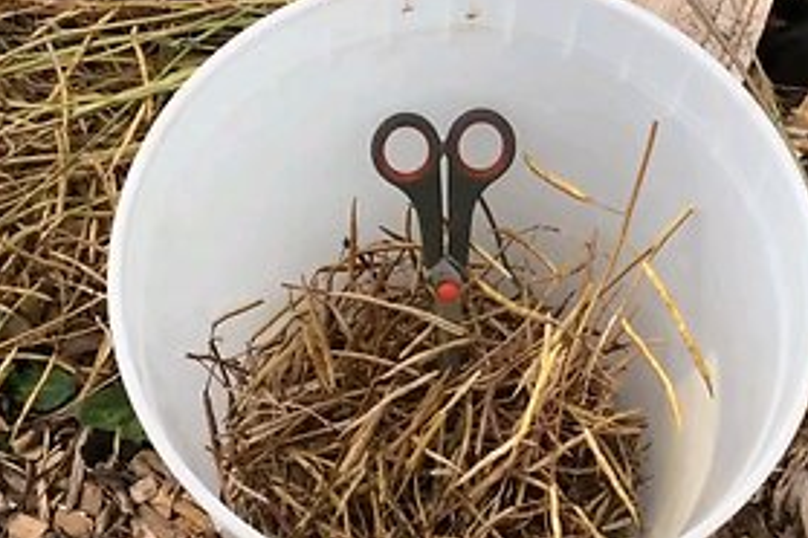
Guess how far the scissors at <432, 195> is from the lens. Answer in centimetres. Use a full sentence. The camera sees the scissors at <432, 195> at a depth of 163.8 centimetres.
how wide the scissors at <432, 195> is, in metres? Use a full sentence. The scissors at <432, 195> has a width of 0.062 metres.
